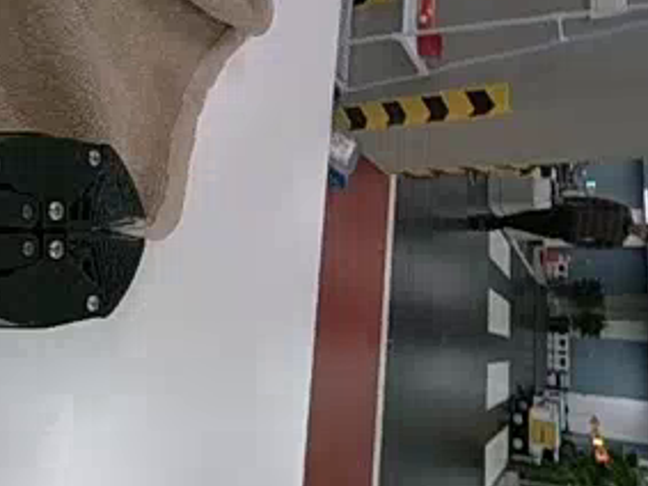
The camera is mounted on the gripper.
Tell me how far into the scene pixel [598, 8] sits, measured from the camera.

1.90 m

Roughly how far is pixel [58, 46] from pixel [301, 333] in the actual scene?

0.34 m

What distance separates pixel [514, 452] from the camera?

7.78 m

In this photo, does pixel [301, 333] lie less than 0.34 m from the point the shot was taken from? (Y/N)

N

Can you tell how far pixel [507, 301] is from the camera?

7.55 m

